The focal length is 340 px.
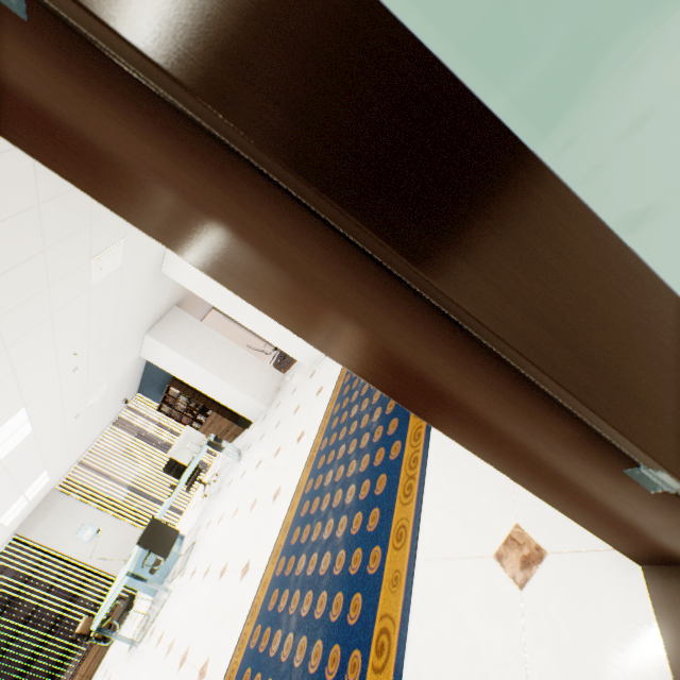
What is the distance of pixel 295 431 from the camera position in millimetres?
4668

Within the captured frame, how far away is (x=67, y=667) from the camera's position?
42656 mm

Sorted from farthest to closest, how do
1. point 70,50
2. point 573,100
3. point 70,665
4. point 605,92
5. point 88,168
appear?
point 70,665 > point 573,100 > point 605,92 > point 88,168 > point 70,50

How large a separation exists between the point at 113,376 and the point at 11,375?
350 cm

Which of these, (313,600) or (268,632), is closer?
(313,600)

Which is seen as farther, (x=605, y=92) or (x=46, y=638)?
(x=46, y=638)

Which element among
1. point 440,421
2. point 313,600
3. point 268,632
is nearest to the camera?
point 440,421

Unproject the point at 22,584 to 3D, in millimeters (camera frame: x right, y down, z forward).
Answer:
(-41102, 31739, 44062)

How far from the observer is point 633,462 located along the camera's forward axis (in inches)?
26.3

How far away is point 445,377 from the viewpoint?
655 millimetres

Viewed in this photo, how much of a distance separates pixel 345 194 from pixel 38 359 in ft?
15.8

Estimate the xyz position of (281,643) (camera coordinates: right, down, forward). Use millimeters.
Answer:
(-368, 1891, 2119)

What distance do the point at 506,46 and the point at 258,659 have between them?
510 centimetres

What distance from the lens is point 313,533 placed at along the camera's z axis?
2.57 metres

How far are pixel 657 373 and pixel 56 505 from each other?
1096 centimetres

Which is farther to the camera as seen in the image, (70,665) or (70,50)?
(70,665)

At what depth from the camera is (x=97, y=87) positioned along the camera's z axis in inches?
18.3

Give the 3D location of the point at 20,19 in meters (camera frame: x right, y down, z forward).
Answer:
(-0.41, -0.41, 0.43)

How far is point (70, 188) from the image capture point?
2670mm

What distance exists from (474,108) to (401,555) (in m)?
1.85

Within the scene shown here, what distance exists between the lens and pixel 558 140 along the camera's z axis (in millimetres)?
3000

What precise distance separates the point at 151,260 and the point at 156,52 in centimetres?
528

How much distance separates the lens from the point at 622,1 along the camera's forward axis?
3688 mm
